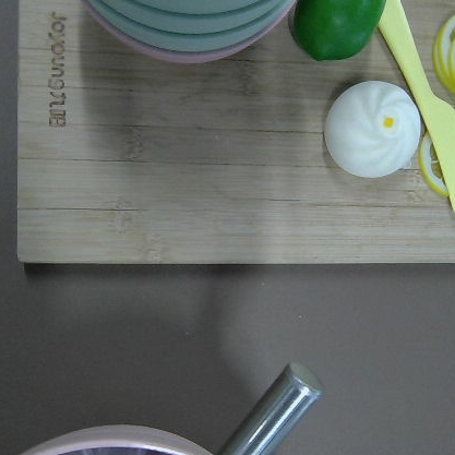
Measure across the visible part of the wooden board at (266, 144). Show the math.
Actual size: about 14.6 cm
Opposite edges: (266, 37), (266, 262)
Apparent size = 262 - 37 = 225 px
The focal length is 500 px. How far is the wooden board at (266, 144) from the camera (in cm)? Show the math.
Distance = focal length * actual size / apparent size = 500 * 14.6 / 225 = 32.4 cm
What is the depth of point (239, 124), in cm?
32.5
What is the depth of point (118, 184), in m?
0.32
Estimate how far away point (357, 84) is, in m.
0.32
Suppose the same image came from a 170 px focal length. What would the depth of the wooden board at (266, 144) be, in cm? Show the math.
Distance = focal length * actual size / apparent size = 170 * 14.6 / 225 = 11.0 cm
